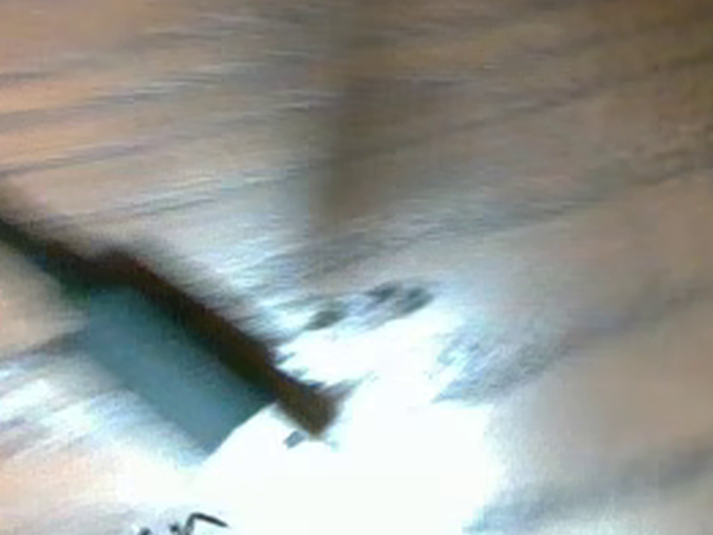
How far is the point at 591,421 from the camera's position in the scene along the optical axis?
0.428 feet

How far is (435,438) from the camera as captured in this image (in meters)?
0.136

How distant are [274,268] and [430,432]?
3.5 cm

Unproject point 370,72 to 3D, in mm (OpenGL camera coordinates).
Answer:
(2, 25, -118)

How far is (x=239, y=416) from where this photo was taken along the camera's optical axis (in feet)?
0.462

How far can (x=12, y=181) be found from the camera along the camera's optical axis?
13.3cm

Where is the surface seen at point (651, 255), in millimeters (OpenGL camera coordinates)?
(41, 2, -119)

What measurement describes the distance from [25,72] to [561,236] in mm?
76

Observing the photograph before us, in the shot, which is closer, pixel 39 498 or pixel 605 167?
pixel 605 167

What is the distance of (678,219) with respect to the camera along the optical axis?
11.7 centimetres

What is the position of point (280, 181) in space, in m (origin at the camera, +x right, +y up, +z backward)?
(-0.010, 0.012, -0.126)

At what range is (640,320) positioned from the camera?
12.3 centimetres

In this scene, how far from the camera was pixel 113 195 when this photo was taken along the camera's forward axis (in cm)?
13.1

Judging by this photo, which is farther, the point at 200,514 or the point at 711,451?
the point at 200,514

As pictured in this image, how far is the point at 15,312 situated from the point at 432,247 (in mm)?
65

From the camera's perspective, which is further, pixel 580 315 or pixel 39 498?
pixel 39 498

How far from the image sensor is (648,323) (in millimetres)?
123

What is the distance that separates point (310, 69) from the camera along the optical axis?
11.9cm

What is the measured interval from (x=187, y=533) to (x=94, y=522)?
16mm

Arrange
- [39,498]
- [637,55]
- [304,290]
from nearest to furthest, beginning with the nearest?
1. [637,55]
2. [304,290]
3. [39,498]

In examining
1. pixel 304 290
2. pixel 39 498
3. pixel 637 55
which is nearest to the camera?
pixel 637 55

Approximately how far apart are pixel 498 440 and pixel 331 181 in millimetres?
47
